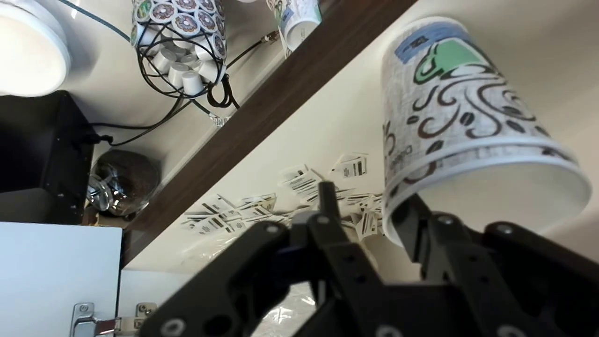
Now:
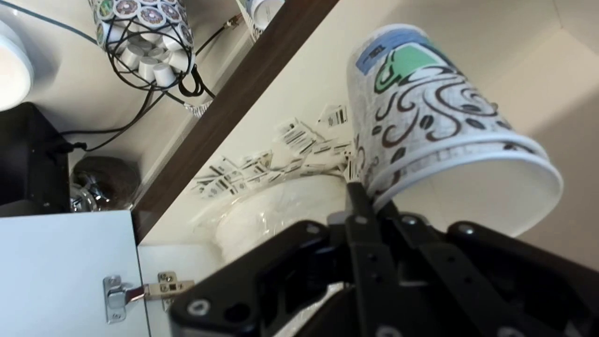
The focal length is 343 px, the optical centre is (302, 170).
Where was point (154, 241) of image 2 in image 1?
[140, 266]
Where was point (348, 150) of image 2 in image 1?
[364, 202]
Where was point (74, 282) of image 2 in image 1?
[42, 303]
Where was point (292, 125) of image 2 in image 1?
[300, 172]
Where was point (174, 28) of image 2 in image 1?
[207, 38]
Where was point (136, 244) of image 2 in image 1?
[120, 268]
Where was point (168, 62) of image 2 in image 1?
[198, 71]
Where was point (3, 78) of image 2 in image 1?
[40, 66]
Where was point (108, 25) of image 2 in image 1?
[143, 27]
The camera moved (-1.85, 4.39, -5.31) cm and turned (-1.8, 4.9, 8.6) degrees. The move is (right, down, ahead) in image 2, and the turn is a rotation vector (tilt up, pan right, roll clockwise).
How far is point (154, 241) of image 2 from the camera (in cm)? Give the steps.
In image 1: (140, 266)
Lens distortion: small
Without the rotation = (140, 266) rotated by (1.8, -4.9, -8.6) degrees = (121, 284)
Disparity in y = 284 - 241 = 43 px
Pixels from centre = 284 - 170 = 114 px
Depth = (focal length * move down - pixels from centre * move ahead) / disparity = (343 * 4.39 - 114 * (-5.31)) / 43 = (1505.77 - (-605.34)) / 43 = 2111.11 / 43 = 49.1 cm
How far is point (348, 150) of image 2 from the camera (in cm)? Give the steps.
In image 1: (364, 202)
Lens distortion: small
Without the rotation = (364, 202) rotated by (1.8, -4.9, -8.6) degrees = (337, 184)
Disparity in y = 184 - 150 = 34 px
Pixels from centre = 184 - 170 = 14 px
Depth = (focal length * move down - pixels from centre * move ahead) / disparity = (343 * 4.39 - 14 * (-5.31)) / 34 = (1505.77 - (-74.34)) / 34 = 1580.11 / 34 = 46.5 cm
